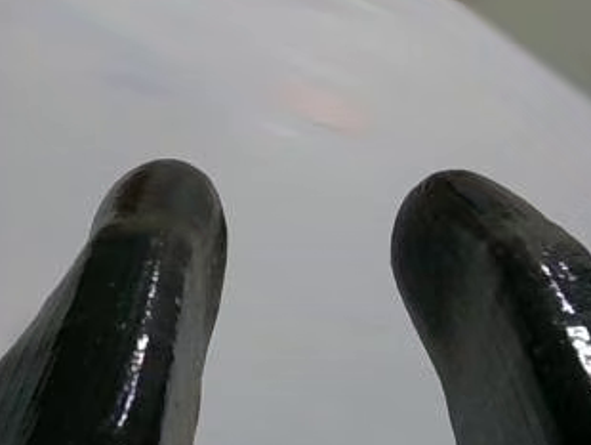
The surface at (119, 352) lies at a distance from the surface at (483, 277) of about 37 mm.
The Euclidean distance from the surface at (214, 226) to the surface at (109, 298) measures 25 mm.
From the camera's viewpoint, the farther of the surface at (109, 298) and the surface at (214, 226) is the surface at (214, 226).
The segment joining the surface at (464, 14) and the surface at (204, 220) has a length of 778 mm.
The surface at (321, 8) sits 674 mm from the camera.
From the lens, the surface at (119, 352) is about 63 mm away.
